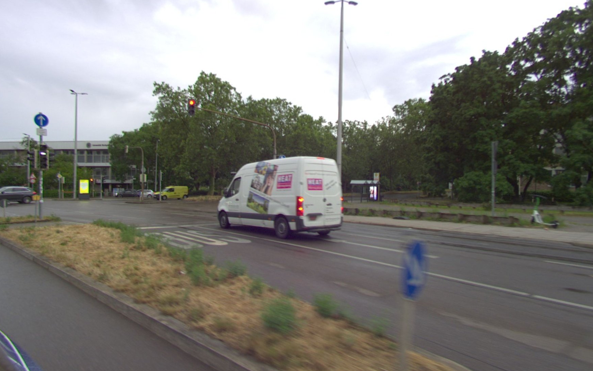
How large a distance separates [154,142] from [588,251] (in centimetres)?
6824

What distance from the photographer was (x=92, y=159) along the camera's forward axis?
71342mm

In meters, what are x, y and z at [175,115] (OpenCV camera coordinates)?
(-15.12, -8.56, 42.05)

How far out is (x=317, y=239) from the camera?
11087mm

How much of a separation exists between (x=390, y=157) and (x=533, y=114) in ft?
143

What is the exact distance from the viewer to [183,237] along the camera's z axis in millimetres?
11334

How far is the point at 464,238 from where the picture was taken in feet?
38.6

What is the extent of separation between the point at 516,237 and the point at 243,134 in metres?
32.7

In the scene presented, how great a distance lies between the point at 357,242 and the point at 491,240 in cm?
454

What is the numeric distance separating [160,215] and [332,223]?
16.2 m

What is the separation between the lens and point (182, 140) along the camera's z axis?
129 feet

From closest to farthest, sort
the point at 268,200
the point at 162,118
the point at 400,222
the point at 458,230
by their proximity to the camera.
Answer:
the point at 268,200 < the point at 458,230 < the point at 400,222 < the point at 162,118

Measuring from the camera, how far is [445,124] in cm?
3824

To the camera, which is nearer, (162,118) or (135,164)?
(162,118)

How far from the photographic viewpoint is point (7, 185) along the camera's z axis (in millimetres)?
57049

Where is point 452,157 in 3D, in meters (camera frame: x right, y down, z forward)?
(15.89, -2.74, 35.06)

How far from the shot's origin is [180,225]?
15474mm

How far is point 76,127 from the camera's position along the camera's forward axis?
42347 mm

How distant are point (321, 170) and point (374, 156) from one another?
59.5 m

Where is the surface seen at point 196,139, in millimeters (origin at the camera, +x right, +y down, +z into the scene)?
(-11069, -4963, 37351)

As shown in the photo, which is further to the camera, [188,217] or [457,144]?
[457,144]

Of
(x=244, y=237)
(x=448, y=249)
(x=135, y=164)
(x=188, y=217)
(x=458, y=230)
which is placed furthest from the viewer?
(x=135, y=164)

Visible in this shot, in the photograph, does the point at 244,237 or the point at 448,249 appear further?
the point at 244,237
